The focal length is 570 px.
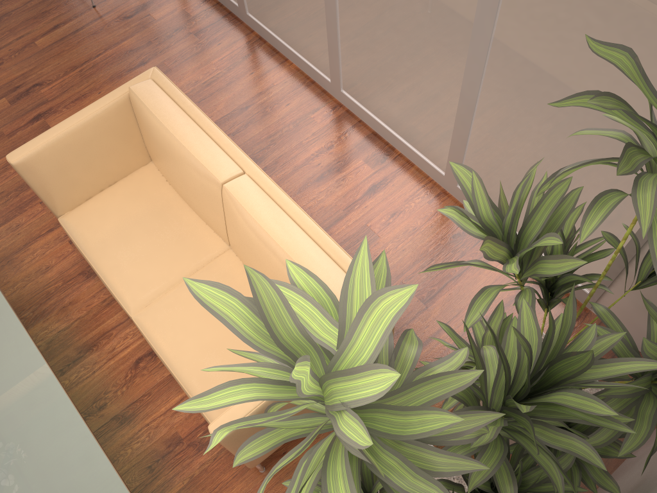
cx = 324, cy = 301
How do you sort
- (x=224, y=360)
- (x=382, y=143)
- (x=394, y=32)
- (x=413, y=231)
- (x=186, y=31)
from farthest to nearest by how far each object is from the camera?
(x=186, y=31), (x=382, y=143), (x=413, y=231), (x=394, y=32), (x=224, y=360)

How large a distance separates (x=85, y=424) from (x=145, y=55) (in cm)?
287

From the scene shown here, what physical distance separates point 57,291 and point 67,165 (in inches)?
31.2

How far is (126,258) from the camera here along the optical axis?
2.82 m

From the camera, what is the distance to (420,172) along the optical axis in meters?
3.45

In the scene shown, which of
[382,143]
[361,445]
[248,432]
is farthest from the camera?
[382,143]

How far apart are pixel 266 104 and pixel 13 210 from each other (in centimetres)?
174

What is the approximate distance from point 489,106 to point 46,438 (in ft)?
7.91

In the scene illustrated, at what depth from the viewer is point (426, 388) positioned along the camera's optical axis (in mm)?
1017

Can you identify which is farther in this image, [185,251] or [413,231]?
[413,231]

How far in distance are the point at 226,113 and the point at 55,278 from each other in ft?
4.99

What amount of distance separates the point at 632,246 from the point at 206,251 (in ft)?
6.43

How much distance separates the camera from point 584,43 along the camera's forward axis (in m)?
2.02

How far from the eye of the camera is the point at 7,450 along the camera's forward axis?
2.29 meters

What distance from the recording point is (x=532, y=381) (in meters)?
1.52

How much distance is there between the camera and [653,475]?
6.57 ft

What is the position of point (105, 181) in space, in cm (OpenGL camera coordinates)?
(-117, 64, -303)

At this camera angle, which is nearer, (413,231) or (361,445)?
(361,445)

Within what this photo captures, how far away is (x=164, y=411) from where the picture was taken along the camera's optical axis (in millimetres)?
2904

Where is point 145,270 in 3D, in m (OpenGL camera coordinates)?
(-0.88, 0.15, -2.79)

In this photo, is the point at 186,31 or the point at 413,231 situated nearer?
the point at 413,231

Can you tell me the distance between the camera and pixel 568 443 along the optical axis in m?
1.58

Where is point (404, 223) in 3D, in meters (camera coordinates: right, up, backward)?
(0.47, 0.46, -3.30)
